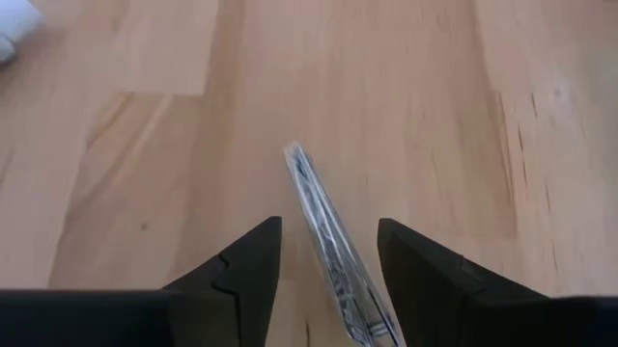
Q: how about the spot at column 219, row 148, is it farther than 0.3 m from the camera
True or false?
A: false
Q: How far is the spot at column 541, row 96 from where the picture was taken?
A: 0.154 m
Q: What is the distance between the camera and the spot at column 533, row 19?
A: 0.169 m
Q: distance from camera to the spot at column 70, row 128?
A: 0.135 m
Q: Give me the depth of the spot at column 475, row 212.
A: 0.133 m
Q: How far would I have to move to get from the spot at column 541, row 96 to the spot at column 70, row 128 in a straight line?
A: 0.221 m
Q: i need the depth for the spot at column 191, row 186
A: 0.130 m
